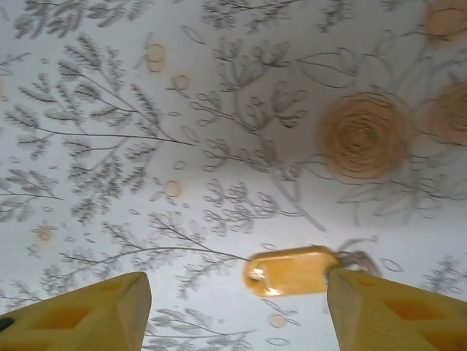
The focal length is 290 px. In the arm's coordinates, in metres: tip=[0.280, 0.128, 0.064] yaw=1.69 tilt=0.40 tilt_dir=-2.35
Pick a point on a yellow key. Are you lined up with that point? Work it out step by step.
Yellow key: at (295, 270)
Spot straight below the gripper: (264, 232)
Gap right in the image ≈ 0.016 m
Gap up in the image ≈ -0.019 m
Image right, in the arm's axes = (cos(yaw), sin(yaw)) = (cos(1.69), sin(1.69)) = (-0.119, 0.993)
Image up, in the arm's axes = (-sin(yaw), cos(yaw)) = (-0.993, -0.119)
Move = gap right × image right + gap up × image up = 0.016 × (-0.119, 0.993) + (-0.019) × (-0.993, -0.119) = (0.017, 0.018) m
New position = tip + move = (0.280, 0.128) + (0.017, 0.018) = (0.297, 0.146) m
Length of the move = √(0.017² + 0.018²) = 0.025 m
Lined up (within 0.02 m)? 0.025 ≥ 0.02, so no
